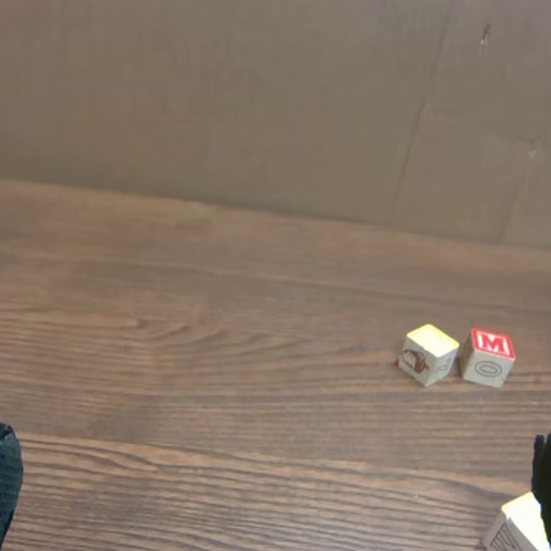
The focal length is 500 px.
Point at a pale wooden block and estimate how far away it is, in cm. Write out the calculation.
Location: (429, 352)
Edge pixels: (405, 340), (449, 369)
Size in pixels = √((449 − 405)² + (369 − 340)²) = 53 px
True size ≈ 3.9 cm
Depth = focal length × true size ÷ size in pixels = 500 × 3.9 ÷ 53 = 36.8 cm
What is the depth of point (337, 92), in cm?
55.9
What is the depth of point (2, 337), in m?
0.358
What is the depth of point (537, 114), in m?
0.565
